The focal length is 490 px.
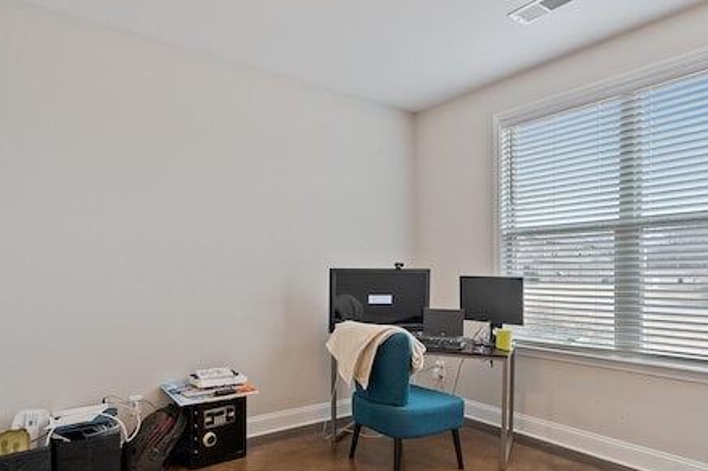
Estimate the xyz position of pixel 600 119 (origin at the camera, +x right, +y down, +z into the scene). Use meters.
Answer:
(1.70, -0.78, 3.51)

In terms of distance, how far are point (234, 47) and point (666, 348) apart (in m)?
3.45

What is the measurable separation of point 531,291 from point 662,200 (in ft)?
3.55

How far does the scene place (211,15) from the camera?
3.06 metres

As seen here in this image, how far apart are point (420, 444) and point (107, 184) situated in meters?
2.80

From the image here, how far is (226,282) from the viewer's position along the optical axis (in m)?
3.52

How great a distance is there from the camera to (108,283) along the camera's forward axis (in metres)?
3.02

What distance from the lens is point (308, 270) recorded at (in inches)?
156

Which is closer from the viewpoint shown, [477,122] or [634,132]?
[634,132]

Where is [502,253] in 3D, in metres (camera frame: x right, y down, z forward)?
(1.21, 0.16, 4.02)

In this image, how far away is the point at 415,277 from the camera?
3.88 m

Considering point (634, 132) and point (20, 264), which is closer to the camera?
point (20, 264)

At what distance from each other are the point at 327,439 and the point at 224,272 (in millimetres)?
1470

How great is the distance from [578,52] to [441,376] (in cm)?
277

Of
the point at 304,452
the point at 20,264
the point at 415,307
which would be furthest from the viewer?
the point at 415,307

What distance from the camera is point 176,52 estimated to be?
135 inches

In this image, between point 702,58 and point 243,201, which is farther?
point 243,201

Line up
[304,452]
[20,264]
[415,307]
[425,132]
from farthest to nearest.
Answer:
[425,132] > [415,307] > [304,452] > [20,264]

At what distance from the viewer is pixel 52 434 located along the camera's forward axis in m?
2.54

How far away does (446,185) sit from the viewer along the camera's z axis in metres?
4.50

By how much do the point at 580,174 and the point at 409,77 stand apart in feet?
4.90

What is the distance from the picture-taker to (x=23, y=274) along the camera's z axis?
2730 mm

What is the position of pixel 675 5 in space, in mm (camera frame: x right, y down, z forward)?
(1862, -1322, 3031)
